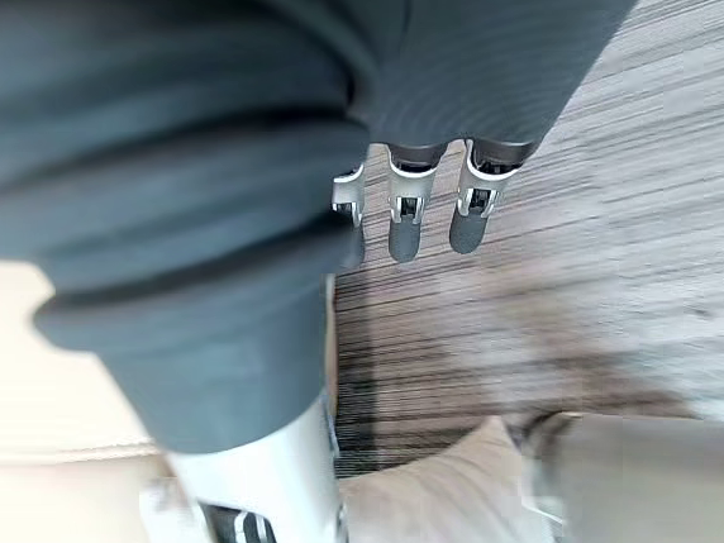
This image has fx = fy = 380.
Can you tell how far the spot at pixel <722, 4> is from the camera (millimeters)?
Roughly 471 millimeters from the viewpoint.
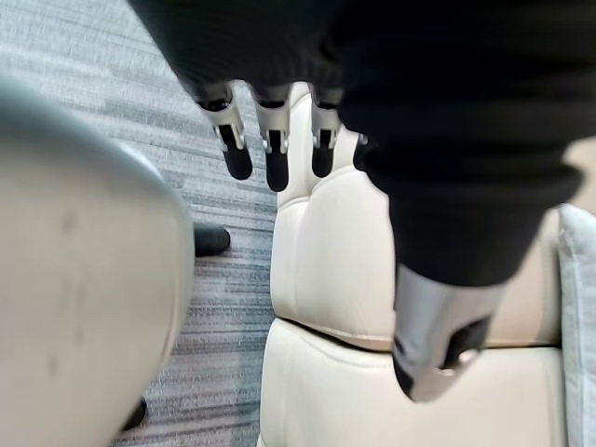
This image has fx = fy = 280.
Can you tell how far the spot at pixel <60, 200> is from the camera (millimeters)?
Roughly 155 millimeters from the viewpoint.
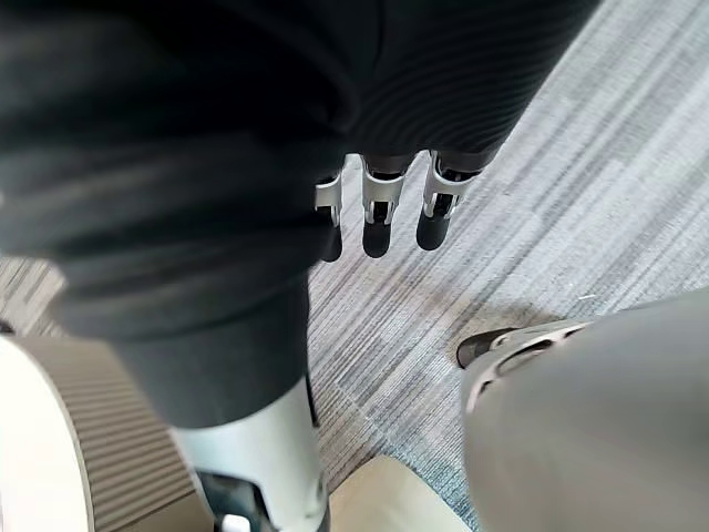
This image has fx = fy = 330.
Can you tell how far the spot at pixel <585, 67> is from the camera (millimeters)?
Roughly 518 millimeters from the viewpoint.
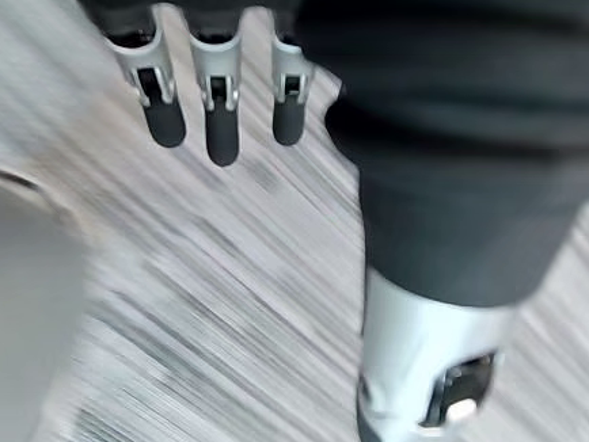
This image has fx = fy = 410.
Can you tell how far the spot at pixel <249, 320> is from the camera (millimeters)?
Roughly 537 millimeters from the viewpoint.
